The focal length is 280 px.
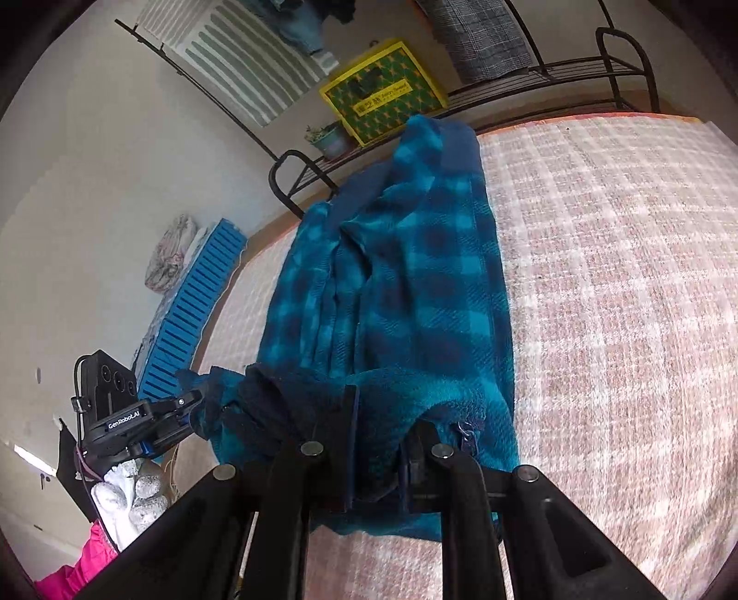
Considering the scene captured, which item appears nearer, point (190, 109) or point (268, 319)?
point (268, 319)

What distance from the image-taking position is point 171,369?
1452 millimetres

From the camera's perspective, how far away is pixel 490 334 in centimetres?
16.7

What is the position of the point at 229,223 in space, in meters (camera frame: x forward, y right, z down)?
(1.925, -1.112, -0.749)

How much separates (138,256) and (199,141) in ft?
4.673

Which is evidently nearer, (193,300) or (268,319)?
(268,319)

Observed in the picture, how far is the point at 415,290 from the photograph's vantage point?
0.208m

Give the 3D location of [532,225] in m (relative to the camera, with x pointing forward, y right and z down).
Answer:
(0.215, 0.145, -0.084)

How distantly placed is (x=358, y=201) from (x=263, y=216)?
1764 mm

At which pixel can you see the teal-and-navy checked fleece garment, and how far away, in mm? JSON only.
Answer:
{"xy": [406, 285], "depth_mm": 219}

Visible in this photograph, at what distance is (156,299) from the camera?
214.5 cm

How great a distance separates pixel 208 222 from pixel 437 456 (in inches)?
96.94

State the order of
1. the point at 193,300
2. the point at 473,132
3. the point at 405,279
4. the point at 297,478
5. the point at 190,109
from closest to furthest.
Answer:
1. the point at 297,478
2. the point at 405,279
3. the point at 473,132
4. the point at 190,109
5. the point at 193,300

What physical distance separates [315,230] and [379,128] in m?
0.665

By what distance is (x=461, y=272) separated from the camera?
0.647ft

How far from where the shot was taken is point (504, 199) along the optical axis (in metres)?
0.251

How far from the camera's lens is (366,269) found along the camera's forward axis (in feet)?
0.897

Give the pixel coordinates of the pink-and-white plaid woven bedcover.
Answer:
(614, 276)

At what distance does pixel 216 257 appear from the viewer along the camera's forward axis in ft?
5.975
